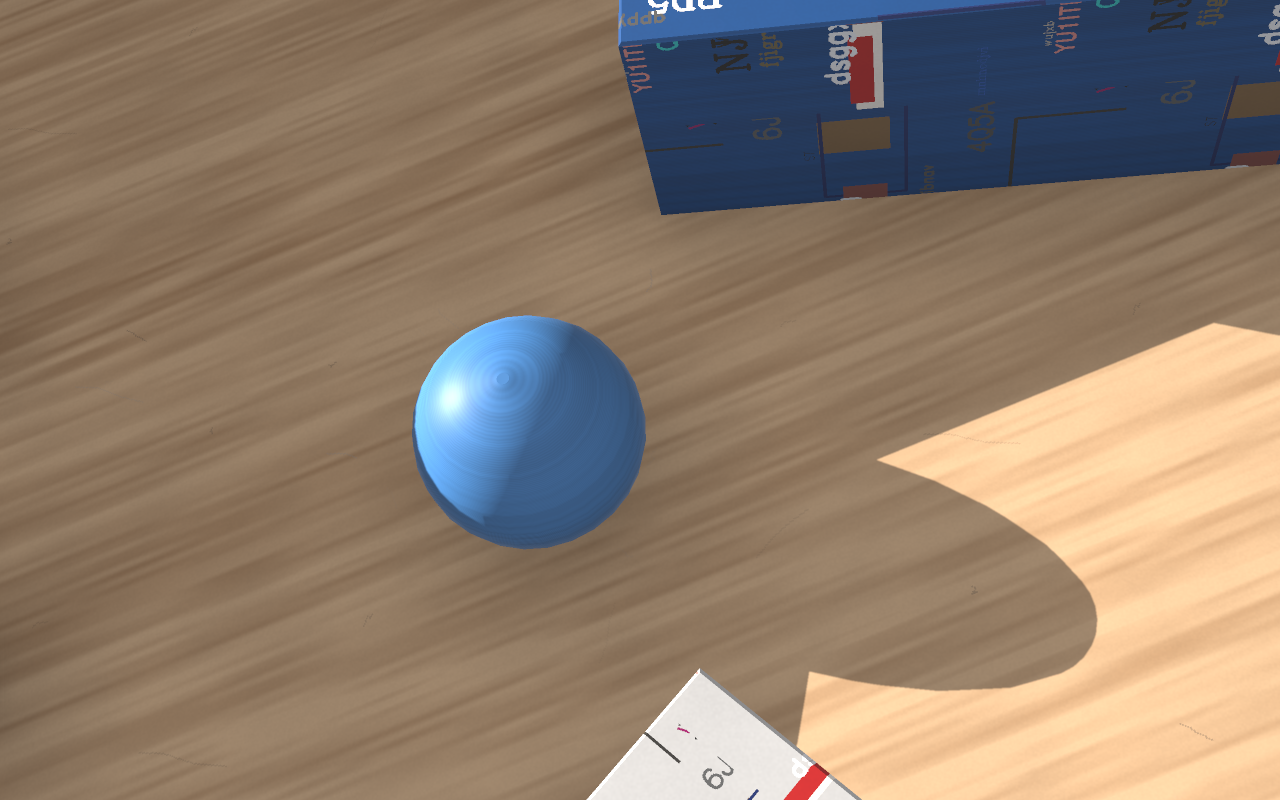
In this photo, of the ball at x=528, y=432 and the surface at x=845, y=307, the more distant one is the surface at x=845, y=307.
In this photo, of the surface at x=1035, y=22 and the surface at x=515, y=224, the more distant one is the surface at x=515, y=224.
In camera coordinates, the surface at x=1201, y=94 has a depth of 39.1 cm.
